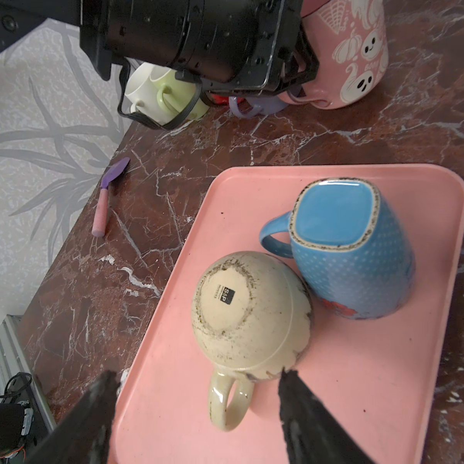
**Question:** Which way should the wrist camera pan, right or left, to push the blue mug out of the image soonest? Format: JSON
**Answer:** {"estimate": "left"}

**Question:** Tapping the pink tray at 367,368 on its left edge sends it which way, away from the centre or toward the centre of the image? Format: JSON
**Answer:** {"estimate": "away from the centre"}

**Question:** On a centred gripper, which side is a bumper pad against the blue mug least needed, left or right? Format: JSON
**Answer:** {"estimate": "left"}

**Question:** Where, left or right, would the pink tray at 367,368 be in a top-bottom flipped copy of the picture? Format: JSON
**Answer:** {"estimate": "right"}

